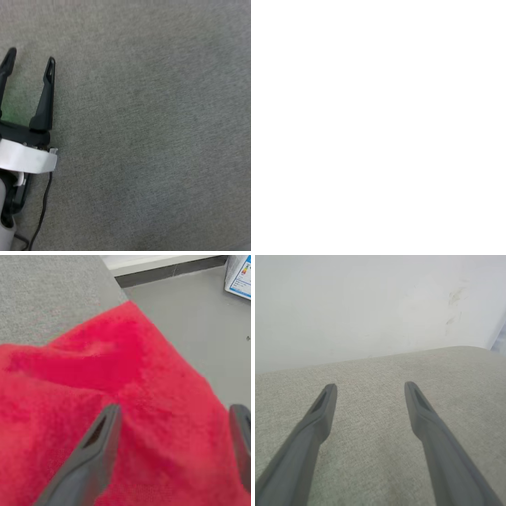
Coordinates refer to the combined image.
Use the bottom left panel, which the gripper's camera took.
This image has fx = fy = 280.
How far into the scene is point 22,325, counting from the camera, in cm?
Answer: Point 22,325 sits about 18.5 centimeters away.
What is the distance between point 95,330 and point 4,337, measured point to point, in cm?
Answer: That's roughly 5.8 centimeters.
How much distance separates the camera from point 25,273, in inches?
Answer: That's 8.2 inches.
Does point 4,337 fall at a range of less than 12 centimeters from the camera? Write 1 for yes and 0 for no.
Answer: 0
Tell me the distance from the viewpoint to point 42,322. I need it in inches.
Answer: About 7.4 inches.
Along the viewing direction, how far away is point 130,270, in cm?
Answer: Point 130,270 sits about 69.4 centimeters away.
